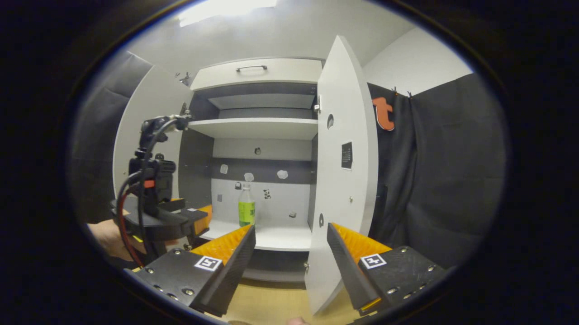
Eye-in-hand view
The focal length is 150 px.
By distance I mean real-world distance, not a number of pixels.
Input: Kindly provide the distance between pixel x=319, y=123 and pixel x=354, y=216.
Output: 0.323 m
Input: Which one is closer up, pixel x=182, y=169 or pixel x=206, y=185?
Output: pixel x=182, y=169
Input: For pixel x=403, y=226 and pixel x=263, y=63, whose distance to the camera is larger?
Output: pixel x=403, y=226
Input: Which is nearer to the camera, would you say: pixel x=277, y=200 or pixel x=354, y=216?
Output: pixel x=354, y=216
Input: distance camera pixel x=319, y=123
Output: 0.402 m
